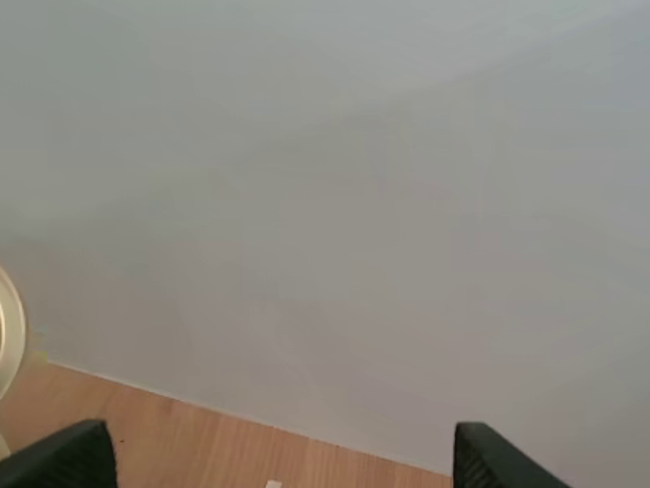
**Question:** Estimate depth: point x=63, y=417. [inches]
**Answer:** approximately 19.9 inches

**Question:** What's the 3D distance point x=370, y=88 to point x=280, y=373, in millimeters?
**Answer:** approximately 255 millimeters

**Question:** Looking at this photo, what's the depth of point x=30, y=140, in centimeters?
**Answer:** approximately 44.4 centimeters

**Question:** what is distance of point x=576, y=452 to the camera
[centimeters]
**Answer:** approximately 51.6 centimeters

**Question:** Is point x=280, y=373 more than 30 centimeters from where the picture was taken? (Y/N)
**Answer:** Y

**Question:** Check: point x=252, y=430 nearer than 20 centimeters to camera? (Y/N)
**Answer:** N

